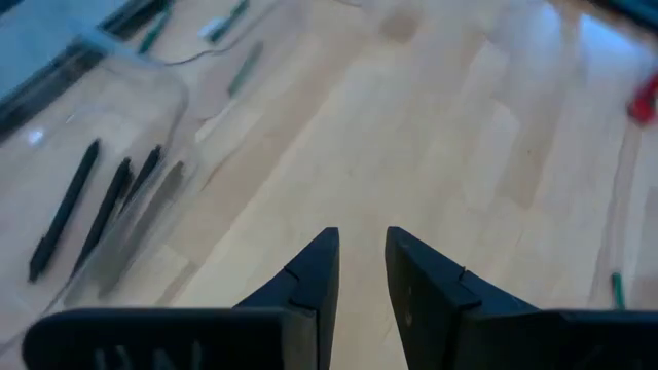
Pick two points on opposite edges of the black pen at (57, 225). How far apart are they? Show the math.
Actual span ≈ 14.3 cm
Endpoints: (30, 280), (99, 142)
Apparent span = √((99 - 30)² + (280 - 142)²) = 154 px
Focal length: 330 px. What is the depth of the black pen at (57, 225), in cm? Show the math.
Distance = focal length · actual span / apparent span = 330 · 14.3 / 154 = 30.6 cm
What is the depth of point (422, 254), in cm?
8.3
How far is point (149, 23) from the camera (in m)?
0.408
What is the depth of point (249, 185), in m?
0.358
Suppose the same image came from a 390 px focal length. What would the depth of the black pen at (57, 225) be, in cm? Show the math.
Distance = focal length · actual span / apparent span = 390 · 14.3 / 154 = 36.2 cm
